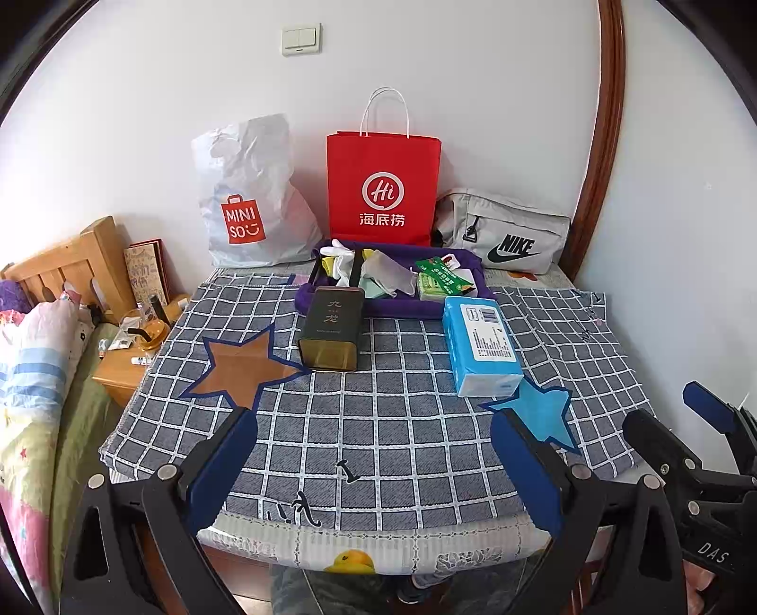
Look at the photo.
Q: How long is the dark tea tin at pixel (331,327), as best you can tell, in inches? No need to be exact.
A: Best guess, 5 inches.
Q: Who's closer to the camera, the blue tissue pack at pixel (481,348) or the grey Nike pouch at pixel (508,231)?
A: The blue tissue pack is closer.
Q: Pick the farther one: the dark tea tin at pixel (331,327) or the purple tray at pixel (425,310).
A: Farther: the purple tray
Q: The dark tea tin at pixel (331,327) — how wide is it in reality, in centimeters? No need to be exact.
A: About 8 centimeters.
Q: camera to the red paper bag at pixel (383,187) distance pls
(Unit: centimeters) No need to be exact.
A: It's 54 centimeters away.
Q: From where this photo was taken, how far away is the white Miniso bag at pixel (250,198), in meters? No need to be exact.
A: It's about 0.46 meters away.
